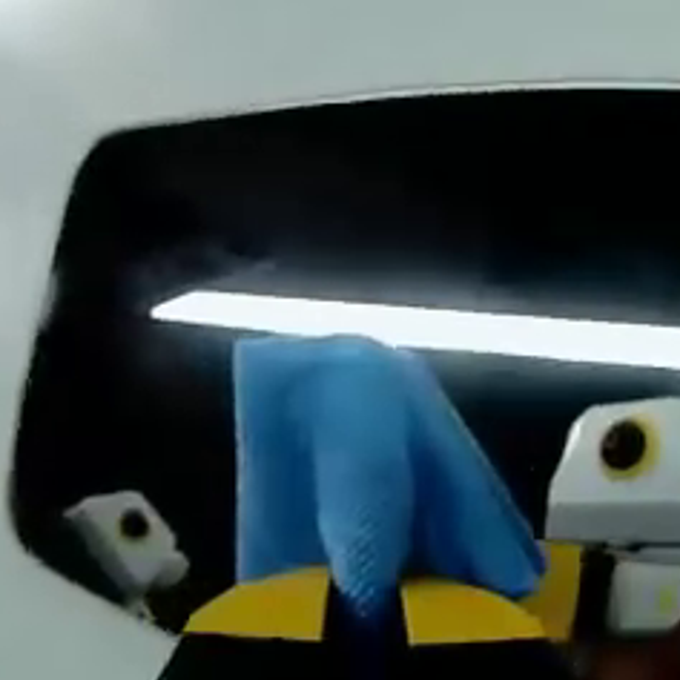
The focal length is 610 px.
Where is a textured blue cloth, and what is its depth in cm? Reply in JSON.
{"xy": [371, 480], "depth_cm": 11.1}
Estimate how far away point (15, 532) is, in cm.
19.4
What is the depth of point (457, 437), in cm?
11.8
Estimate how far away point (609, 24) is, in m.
0.14
